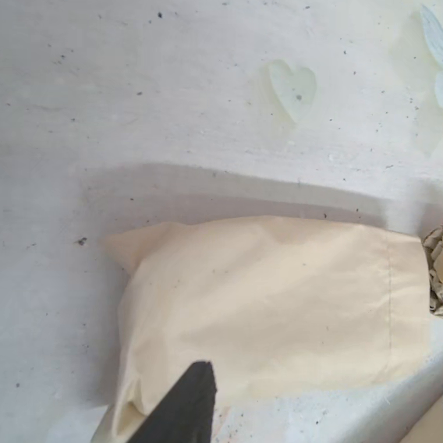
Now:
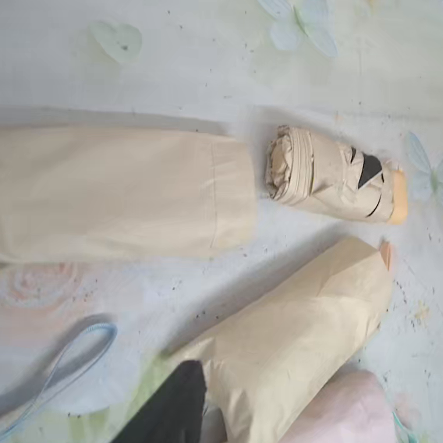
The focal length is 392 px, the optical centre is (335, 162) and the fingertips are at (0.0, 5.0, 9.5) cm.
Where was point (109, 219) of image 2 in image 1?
[281, 353]
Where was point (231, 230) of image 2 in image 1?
[402, 364]
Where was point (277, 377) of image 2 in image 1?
out of view
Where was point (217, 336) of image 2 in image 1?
out of view
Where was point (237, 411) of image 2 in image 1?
out of view
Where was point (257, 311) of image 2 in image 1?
out of view
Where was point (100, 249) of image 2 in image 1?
[266, 396]
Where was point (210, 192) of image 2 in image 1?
[385, 314]
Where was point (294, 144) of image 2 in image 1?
out of view
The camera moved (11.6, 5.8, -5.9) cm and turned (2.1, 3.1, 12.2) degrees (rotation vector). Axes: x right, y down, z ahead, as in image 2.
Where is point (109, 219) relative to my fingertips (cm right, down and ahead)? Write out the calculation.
In image 1: (281, 353)
Lens distortion: small
Without the rotation = (281, 353) rotated by (-2.1, -3.1, -12.2) degrees = (302, 382)
Disparity in x = 302 - 109 = 193 px
Pixels from centre = 302 - 335 = -33 px
Depth = (focal length * move right - pixels from centre * move ahead) / disparity = (392 * 11.6 - (-33) * (-5.9)) / 193 = (4547.2 - 194.7) / 193 = 4352.5 / 193 = 22.6 cm
Right of the camera ~ -13.0 cm
Down from the camera ~ 3.1 cm
From the fingertips = (right, down, depth) - fingertips = (-13.0, 3.1, 22.6) - (0.0, 5.0, 9.5) = (-13.0, -1.9, 13.1) cm
Is that point where the fingertips would close? no
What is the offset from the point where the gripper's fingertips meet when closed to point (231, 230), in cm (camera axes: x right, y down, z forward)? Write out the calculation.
In image 1: (402, 364)
Lens distortion: small
Without the rotation = (402, 364) rotated by (-2.1, -3.1, -12.2) degrees = (424, 363)
Disparity in x = 424 - 231 = 193 px
Pixels from centre = 424 - 335 = 89 px
Depth = (focal length * move right - pixels from centre * move ahead) / disparity = (392 * 11.6 - 89 * (-5.9)) / 193 = (4547.2 - (-525.1)) / 193 = 5072.3 / 193 = 26.3 cm
Right of the camera ~ -7.0 cm
Down from the camera ~ 4.3 cm
From the fingertips = (right, down, depth) - fingertips = (-7.0, 4.3, 26.3) - (0.0, 5.0, 9.5) = (-7.0, -0.7, 16.8) cm
Is that point where the fingertips would close? no
